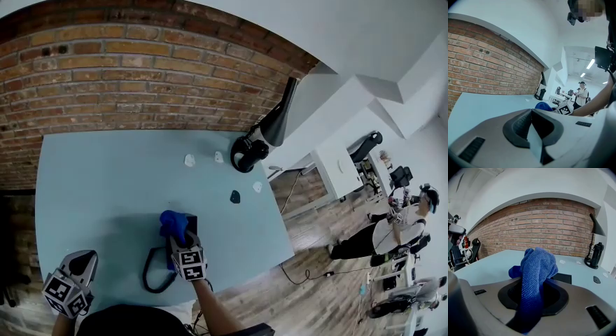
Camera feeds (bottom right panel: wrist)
Between pixel (568, 220) and the telephone at (562, 278), which is nearer the lens?
=> the telephone at (562, 278)
Between pixel (529, 207) and the cloth at (536, 266), which is nearer the lens?
=> the cloth at (536, 266)
Between pixel (562, 280) and pixel (550, 222), which is nearer the lens?
=> pixel (562, 280)
Between pixel (499, 251) and pixel (546, 225), which is nearer the lens?
=> pixel (546, 225)
If you measured straight from the telephone at (562, 278) to the cloth at (536, 266) with a ruler, what would you get?
=> That's roughly 9.6 cm.
Could you estimate how far pixel (505, 255) is from the camera?
=> Roughly 53.7 cm.
Quick check: how far is pixel (529, 207) from pixel (568, 220)?
=> Just about 49.6 cm.
